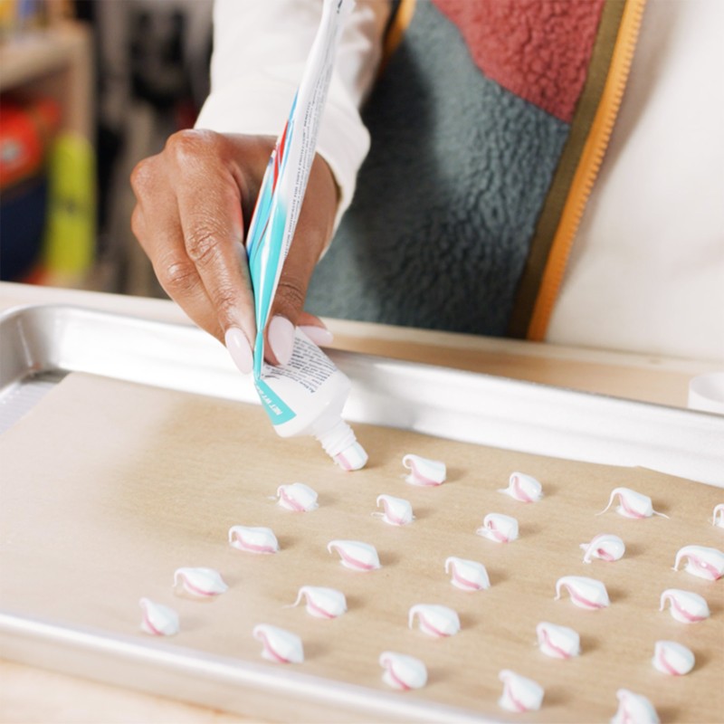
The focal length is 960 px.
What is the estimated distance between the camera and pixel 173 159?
0.49 metres

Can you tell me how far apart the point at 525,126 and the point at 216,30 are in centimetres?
25

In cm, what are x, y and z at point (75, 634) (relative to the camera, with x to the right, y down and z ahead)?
(-10, 9, 32)

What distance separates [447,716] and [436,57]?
531 mm

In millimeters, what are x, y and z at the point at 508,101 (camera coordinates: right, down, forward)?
(99, -177, 653)

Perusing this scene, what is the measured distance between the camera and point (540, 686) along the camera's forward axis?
0.32 m

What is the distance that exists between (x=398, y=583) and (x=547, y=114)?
39 cm

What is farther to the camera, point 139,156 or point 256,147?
point 139,156

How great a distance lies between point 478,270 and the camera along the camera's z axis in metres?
0.70

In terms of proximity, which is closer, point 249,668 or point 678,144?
point 249,668

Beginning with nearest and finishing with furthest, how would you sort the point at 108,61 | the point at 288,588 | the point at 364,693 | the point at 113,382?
the point at 364,693 → the point at 288,588 → the point at 113,382 → the point at 108,61

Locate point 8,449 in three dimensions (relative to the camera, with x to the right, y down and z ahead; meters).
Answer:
(-0.17, 0.04, 0.45)

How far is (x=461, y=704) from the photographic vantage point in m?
0.31

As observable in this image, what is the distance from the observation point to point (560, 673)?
0.33m

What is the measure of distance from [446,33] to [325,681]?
53cm

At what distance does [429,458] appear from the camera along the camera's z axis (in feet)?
1.53

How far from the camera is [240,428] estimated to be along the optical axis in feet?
1.59

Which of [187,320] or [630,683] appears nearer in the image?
[630,683]

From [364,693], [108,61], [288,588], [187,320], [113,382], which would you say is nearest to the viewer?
[364,693]

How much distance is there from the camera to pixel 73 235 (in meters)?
1.50

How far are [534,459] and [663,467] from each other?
61 mm

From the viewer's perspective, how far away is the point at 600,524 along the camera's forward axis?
42 cm

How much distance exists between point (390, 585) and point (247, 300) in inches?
5.6
